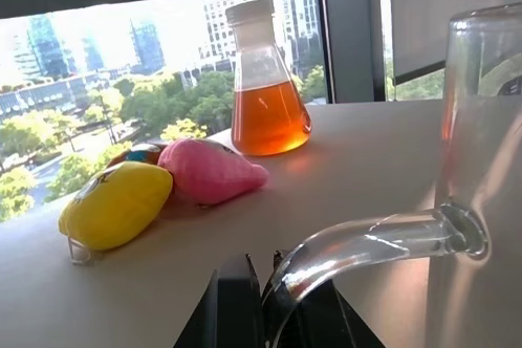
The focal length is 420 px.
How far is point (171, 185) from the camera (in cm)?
34.8
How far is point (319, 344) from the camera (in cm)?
6.6
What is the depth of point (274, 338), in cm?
7.7
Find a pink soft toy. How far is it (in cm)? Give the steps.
Pixel: (211, 173)
Endpoints: (165, 149), (243, 192)
Size in pixels = √((243 − 165)² + (192 − 149)²) = 89 px
True size ≈ 7.7 cm
Depth = focal length × true size ÷ size in pixels = 420 × 7.7 ÷ 89 = 36.3 cm
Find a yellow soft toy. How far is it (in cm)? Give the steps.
Pixel: (120, 201)
Endpoints: (81, 243), (153, 165)
Size in pixels = √((153 − 81)² + (243 − 165)²) = 106 px
True size ≈ 8.3 cm
Depth = focal length × true size ÷ size in pixels = 420 × 8.3 ÷ 106 = 32.9 cm
